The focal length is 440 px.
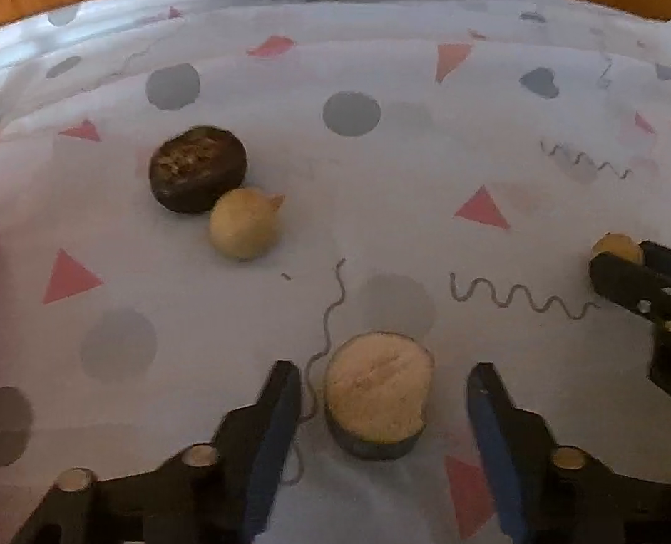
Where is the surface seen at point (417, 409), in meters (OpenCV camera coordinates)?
(0.022, 0.037, 0.113)

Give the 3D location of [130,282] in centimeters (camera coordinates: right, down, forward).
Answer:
(-7.9, 0.5, 15.6)

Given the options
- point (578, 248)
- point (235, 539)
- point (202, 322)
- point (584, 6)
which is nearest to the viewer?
point (235, 539)

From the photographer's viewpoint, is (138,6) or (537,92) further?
(138,6)

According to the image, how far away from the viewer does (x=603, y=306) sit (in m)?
0.162

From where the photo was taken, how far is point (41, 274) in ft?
0.500

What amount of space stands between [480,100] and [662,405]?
7.71 inches

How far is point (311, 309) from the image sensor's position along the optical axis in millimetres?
157

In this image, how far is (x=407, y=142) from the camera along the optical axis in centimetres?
21.4

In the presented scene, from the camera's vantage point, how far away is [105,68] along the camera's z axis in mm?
246

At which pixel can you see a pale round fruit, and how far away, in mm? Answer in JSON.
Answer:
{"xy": [246, 223], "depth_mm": 157}

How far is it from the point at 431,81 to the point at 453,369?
17.5 centimetres

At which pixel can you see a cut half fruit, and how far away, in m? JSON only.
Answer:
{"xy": [378, 401], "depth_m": 0.113}

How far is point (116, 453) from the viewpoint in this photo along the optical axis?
119mm

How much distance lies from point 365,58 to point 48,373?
21.9 cm

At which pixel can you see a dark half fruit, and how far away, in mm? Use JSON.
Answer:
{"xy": [198, 168], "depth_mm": 169}

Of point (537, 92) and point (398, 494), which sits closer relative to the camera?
point (398, 494)

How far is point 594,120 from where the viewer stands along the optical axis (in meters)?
0.241

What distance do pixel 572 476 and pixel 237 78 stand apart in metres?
0.228

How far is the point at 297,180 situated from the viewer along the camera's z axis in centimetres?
19.5
